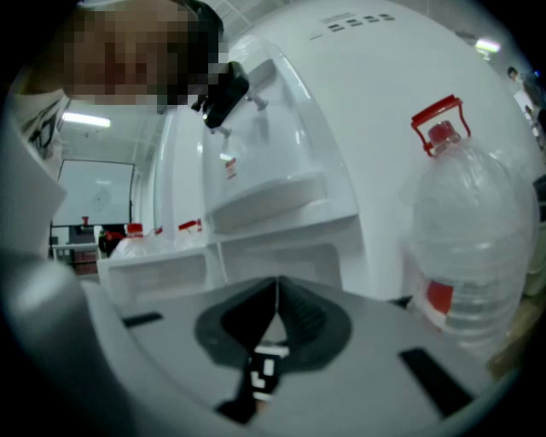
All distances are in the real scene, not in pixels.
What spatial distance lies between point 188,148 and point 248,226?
84.9 centimetres

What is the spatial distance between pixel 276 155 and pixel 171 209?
25.14 inches

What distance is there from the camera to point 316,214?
134 mm

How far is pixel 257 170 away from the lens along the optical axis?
0.712 ft

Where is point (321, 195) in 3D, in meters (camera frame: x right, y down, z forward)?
(0.049, -0.023, 0.132)

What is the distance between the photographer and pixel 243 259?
0.303 metres

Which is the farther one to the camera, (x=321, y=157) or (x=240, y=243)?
(x=240, y=243)

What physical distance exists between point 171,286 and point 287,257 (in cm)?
31.9

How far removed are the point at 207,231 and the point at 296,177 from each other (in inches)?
8.53

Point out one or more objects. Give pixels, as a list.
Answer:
- white water dispenser (341, 112)
- big red-capped water bottle (465, 239)

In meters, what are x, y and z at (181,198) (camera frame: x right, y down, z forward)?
(-0.509, -0.101, 0.599)

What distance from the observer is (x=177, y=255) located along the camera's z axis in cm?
23.5

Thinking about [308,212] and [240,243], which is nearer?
[308,212]

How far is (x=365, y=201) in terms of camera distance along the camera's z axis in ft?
0.630

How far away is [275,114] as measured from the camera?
0.639 feet

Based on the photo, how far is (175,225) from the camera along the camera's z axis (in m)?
0.547

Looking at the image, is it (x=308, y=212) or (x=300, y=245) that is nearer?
(x=308, y=212)

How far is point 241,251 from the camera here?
260 mm
